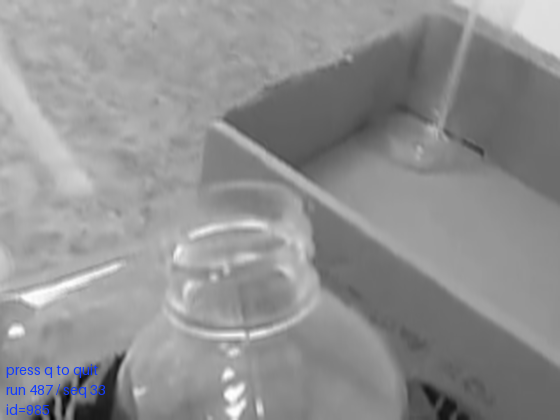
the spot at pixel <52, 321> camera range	25 centimetres
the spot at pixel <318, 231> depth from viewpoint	25 centimetres
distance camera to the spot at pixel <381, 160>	36 centimetres
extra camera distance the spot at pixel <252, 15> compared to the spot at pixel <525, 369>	21 centimetres
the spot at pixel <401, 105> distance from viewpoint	39 centimetres
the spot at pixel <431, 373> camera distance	25 centimetres
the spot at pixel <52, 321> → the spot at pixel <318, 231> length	9 centimetres
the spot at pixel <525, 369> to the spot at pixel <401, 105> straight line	19 centimetres
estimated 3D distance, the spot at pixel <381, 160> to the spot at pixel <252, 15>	13 centimetres
